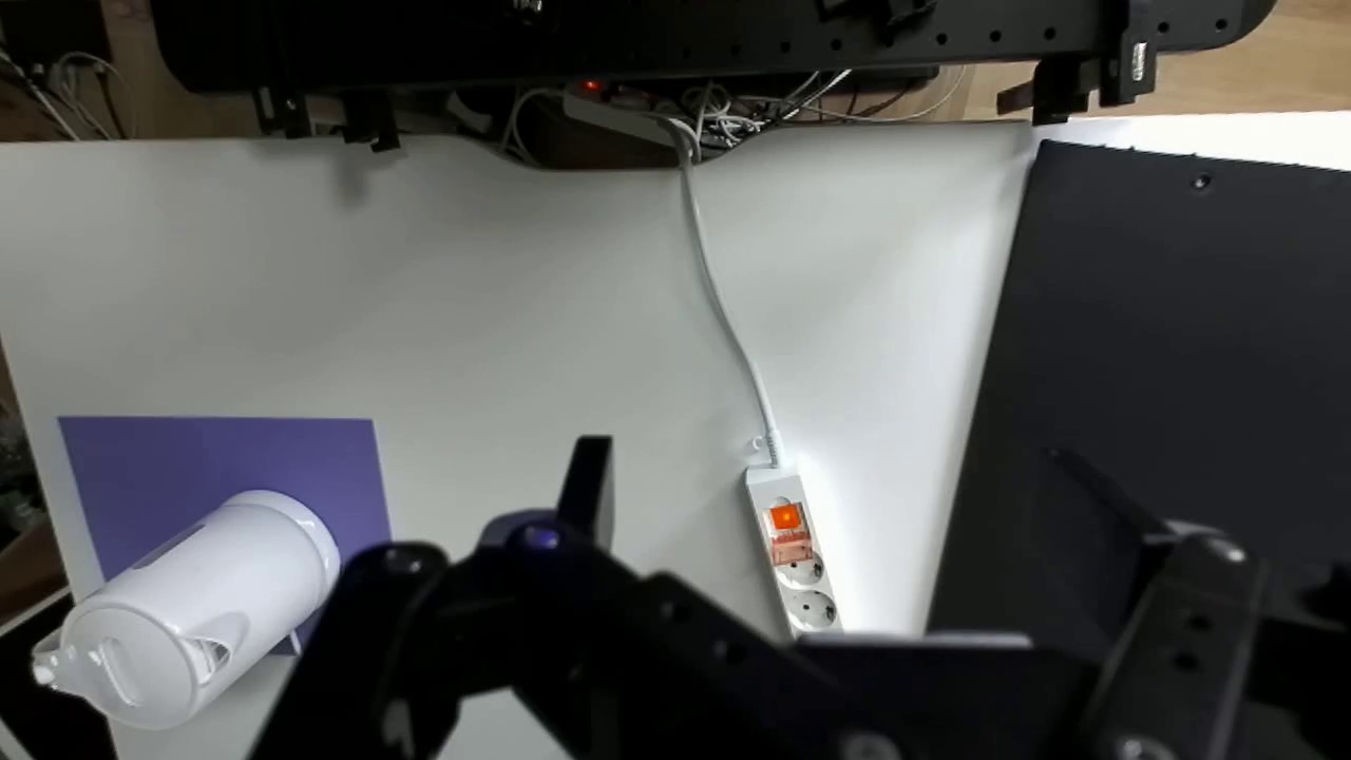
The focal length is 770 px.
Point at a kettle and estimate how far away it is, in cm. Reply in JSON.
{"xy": [166, 634], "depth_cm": 57.3}
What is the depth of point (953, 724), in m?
0.083
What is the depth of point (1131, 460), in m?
0.597
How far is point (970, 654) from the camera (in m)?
0.095
